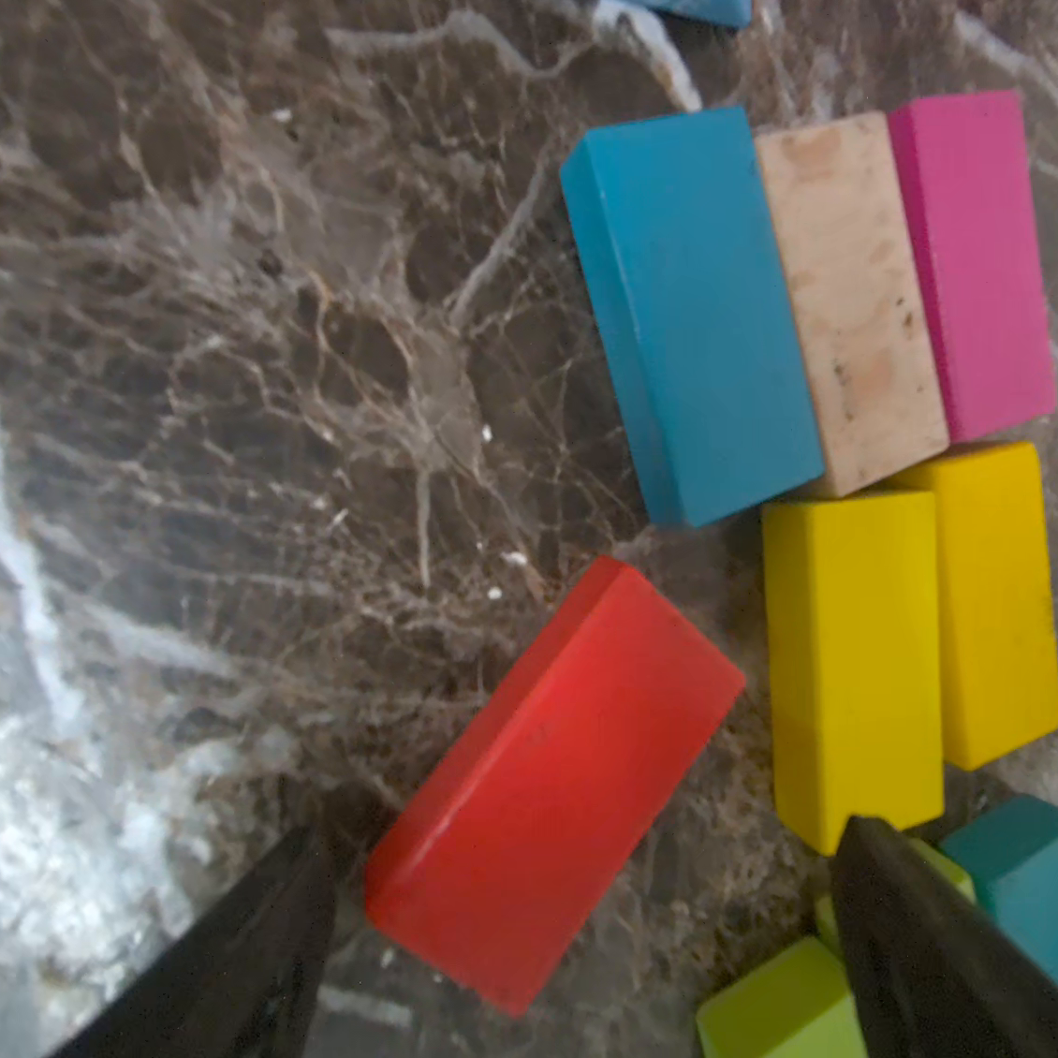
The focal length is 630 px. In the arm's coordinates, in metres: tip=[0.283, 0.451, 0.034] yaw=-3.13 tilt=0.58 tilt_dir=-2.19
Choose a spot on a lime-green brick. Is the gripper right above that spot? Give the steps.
Lime-green brick: at (782, 1009)
Spot straight below the gripper: (588, 849)
Error right in the image ~ 0.042 m
Error up in the image ~ -0.038 m
Image right, in the arm's axes = (cos(yaw), sin(yaw)) = (cos(-3.13), sin(-3.13)) = (-1.000, -0.012)
Image up, in the arm's axes = (-sin(yaw), cos(yaw)) = (0.012, -1.000)
Move = error right * image right + error up * image up = 0.042 * (-1.000, -0.012) + (-0.038) * (0.012, -1.000) = (-0.042, 0.037) m
New position = tip + move = (0.283, 0.451) + (-0.042, 0.037) = (0.241, 0.488) m
Length of the move = sqrt((-0.042)**2 + 0.037**2) = 0.056 m
Lined up (within 0.02 m)? 0.056 >= 0.02, so no
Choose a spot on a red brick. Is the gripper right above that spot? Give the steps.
Red brick: at (552, 784)
Spot straight below the gripper: (588, 849)
Error right in the image ~ -0.006 m
Error up in the image ~ 0.011 m
Image right, in the arm's axes = (cos(yaw), sin(yaw)) = (cos(-3.13), sin(-3.13)) = (-1.000, -0.012)
Image up, in the arm's axes = (-sin(yaw), cos(yaw)) = (0.012, -1.000)
Move = error right * image right + error up * image up = -0.006 * (-1.000, -0.012) + 0.011 * (0.012, -1.000) = (0.006, -0.011) m
New position = tip + move = (0.283, 0.451) + (0.006, -0.011) = (0.289, 0.440) m
Length of the move = sqrt(0.006**2 + (-0.011)**2) = 0.013 m
Lined up (within 0.02 m)? 0.013 < 0.02, so yes
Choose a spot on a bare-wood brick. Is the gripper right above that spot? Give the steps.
Bare-wood brick: at (850, 298)
Spot straight below the gripper: (588, 849)
Error right in the image ~ 0.049 m
Error up in the image ~ 0.084 m
Image right, in the arm's axes = (cos(yaw), sin(yaw)) = (cos(-3.13), sin(-3.13)) = (-1.000, -0.012)
Image up, in the arm's axes = (-sin(yaw), cos(yaw)) = (0.012, -1.000)
Move = error right * image right + error up * image up = 0.049 * (-1.000, -0.012) + 0.084 * (0.012, -1.000) = (-0.048, -0.085) m
New position = tip + move = (0.283, 0.451) + (-0.048, -0.085) = (0.235, 0.366) m
Length of the move = sqrt((-0.048)**2 + (-0.085)**2) = 0.098 m
Lined up (within 0.02 m)? 0.098 >= 0.02, so no
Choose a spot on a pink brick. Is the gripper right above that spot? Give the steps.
Pink brick: at (972, 258)
Spot straight below the gripper: (588, 849)
Error right in the image ~ 0.077 m
Error up in the image ~ 0.094 m
Image right, in the arm's axes = (cos(yaw), sin(yaw)) = (cos(-3.13), sin(-3.13)) = (-1.000, -0.012)
Image up, in the arm's axes = (-sin(yaw), cos(yaw)) = (0.012, -1.000)
Move = error right * image right + error up * image up = 0.077 * (-1.000, -0.012) + 0.094 * (0.012, -1.000) = (-0.076, -0.095) m
New position = tip + move = (0.283, 0.451) + (-0.076, -0.095) = (0.207, 0.356) m
Length of the move = sqrt((-0.076)**2 + (-0.095)**2) = 0.122 m
Lined up (within 0.02 m)? 0.122 >= 0.02, so no
